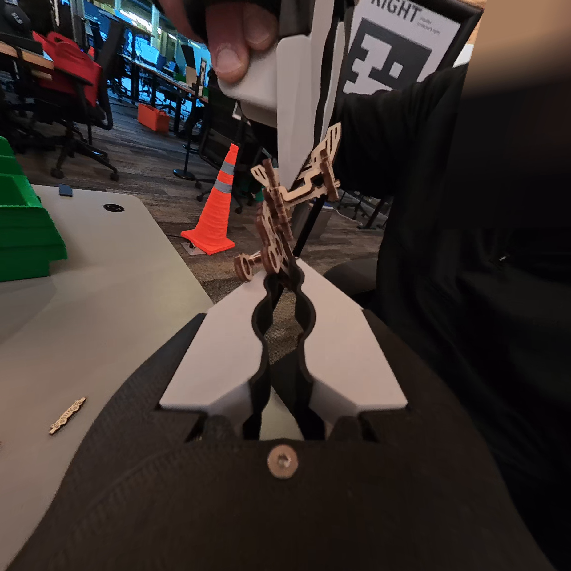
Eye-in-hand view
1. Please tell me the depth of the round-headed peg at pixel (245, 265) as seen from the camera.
0.4 ft
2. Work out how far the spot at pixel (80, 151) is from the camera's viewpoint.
7.3 ft
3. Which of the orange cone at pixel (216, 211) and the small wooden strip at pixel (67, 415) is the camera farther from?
The orange cone
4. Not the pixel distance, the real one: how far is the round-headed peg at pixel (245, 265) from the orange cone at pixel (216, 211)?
5.7 ft
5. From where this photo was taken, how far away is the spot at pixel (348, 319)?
0.3 ft
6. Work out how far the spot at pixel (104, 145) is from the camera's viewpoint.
8.9 ft
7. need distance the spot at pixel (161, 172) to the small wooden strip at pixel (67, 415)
10.2 ft
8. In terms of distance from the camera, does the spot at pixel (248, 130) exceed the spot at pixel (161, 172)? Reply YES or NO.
NO
